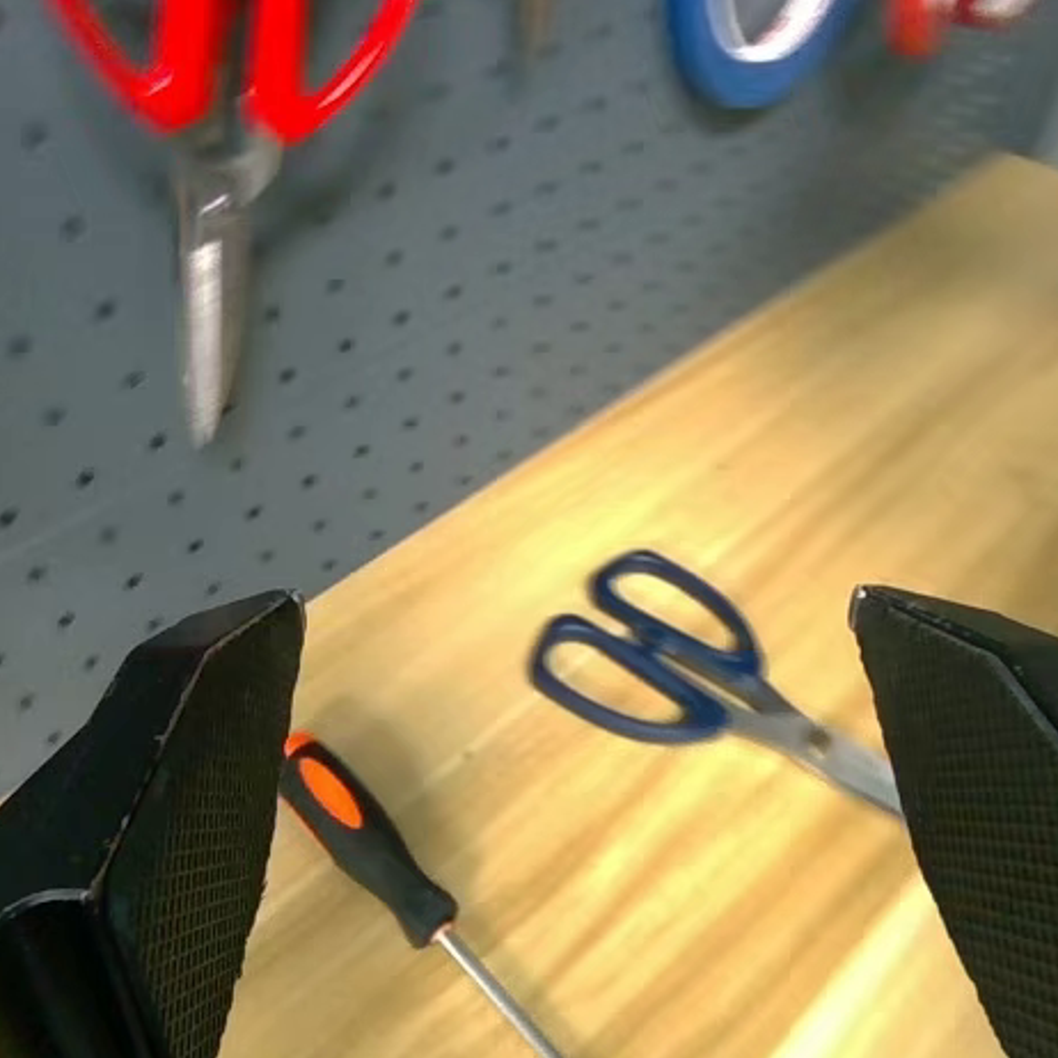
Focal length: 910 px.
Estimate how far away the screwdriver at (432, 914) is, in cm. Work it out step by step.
Physical size ≈ 1.9 cm
Opposite edges: (406, 936), (451, 899)
Size in pixels = sqrt((451 - 406)^2 + (936 - 899)^2) = 58 px
Distance from the camera = focal length * physical size / size in pixels = 910 * 1.9 / 58 = 29.8 cm
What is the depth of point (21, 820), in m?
0.064
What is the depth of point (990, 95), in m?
0.559
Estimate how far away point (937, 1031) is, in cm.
26.4
